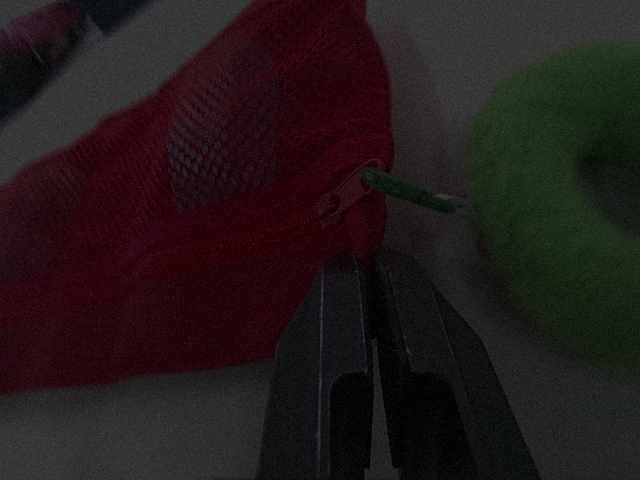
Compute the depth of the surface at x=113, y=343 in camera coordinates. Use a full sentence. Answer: The estimated depth of the surface at x=113, y=343 from the camera is 14.7 centimetres.
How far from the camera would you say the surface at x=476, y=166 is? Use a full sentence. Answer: The surface at x=476, y=166 is at a depth of 8.3 centimetres.
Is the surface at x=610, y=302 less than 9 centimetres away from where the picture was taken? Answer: Yes
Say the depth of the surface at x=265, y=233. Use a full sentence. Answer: From where the picture was taken, the surface at x=265, y=233 is about 12.0 centimetres away.
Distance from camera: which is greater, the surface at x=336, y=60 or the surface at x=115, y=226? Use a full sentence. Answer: In terms of distance to the camera, between the surface at x=336, y=60 and the surface at x=115, y=226 the larger belongs to the surface at x=115, y=226.
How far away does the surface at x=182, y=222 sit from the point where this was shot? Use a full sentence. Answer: The camera sees the surface at x=182, y=222 at a depth of 13.6 centimetres.
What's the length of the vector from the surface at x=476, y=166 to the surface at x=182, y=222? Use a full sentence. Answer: Between the surface at x=476, y=166 and the surface at x=182, y=222, the distance is 9.7 centimetres.
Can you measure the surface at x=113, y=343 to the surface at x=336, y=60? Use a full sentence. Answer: The 3D distance between the surface at x=113, y=343 and the surface at x=336, y=60 comes to 13.0 centimetres.
